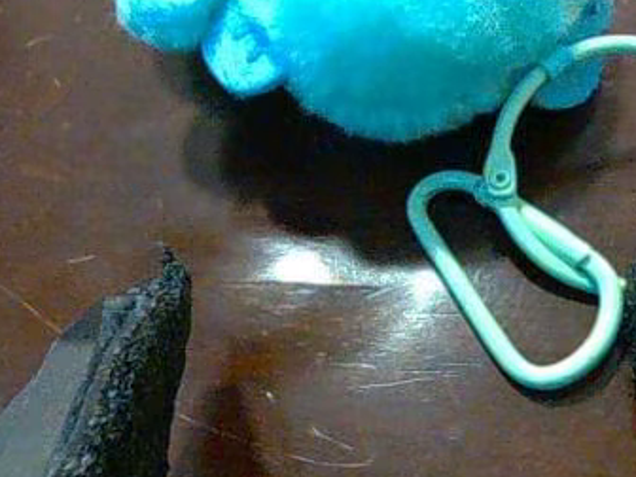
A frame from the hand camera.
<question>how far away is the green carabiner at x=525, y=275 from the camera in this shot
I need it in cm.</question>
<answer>Approximately 12.1 centimetres</answer>
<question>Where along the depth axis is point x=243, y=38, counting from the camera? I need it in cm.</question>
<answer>Approximately 12.3 centimetres</answer>
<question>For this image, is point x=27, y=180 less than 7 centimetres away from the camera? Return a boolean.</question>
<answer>False</answer>
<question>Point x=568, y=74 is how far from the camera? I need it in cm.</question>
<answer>Approximately 12.3 centimetres</answer>
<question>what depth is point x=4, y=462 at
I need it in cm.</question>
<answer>Approximately 7.3 centimetres</answer>
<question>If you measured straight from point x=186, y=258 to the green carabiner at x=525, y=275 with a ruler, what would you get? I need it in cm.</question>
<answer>Approximately 5.9 centimetres</answer>
